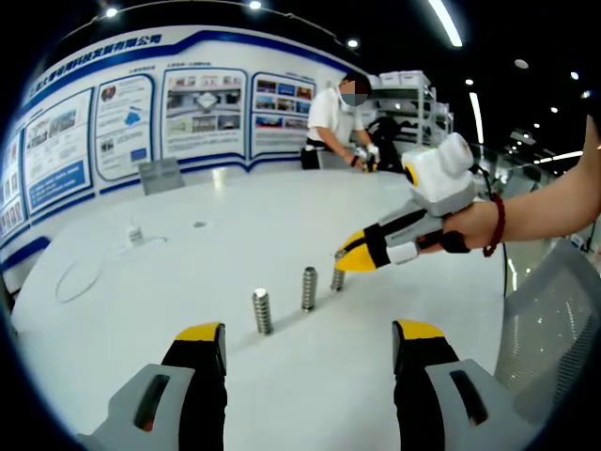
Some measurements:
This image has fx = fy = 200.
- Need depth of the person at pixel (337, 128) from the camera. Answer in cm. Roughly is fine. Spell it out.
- one hundred thirty-nine centimetres
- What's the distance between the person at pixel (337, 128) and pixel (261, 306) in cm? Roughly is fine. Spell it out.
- one hundred fifty-two centimetres
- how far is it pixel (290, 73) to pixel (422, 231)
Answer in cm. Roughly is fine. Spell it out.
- two hundred seventy-four centimetres
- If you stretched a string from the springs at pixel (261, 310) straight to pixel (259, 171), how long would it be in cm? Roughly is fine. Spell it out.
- two hundred thirty-seven centimetres
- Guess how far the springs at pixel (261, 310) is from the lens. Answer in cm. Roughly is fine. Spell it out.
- seventeen centimetres
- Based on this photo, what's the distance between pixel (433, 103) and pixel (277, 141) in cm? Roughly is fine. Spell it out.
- two hundred twenty-six centimetres
